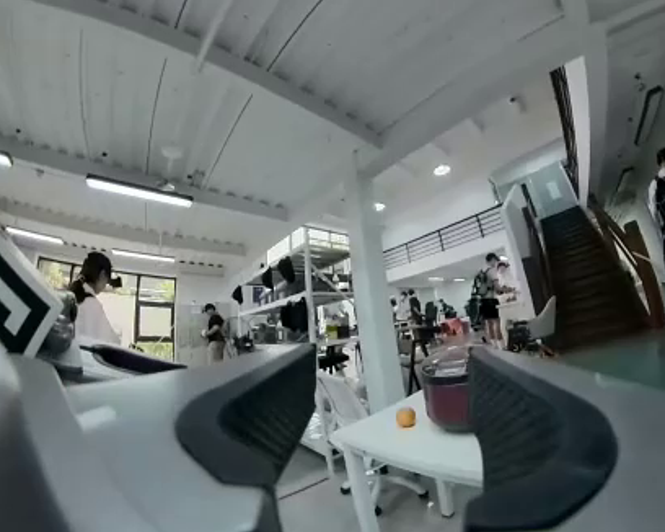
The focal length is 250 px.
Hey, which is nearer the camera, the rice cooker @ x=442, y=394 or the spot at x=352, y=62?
the rice cooker @ x=442, y=394
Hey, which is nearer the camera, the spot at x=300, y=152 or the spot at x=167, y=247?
the spot at x=300, y=152
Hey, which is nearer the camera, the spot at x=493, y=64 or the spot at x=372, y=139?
the spot at x=493, y=64
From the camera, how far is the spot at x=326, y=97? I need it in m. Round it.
Approximately 1.7 m.
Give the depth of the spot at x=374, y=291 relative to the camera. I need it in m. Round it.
I'd estimate 2.1 m.
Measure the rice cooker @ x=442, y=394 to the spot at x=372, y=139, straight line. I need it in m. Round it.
About 2.1 m.
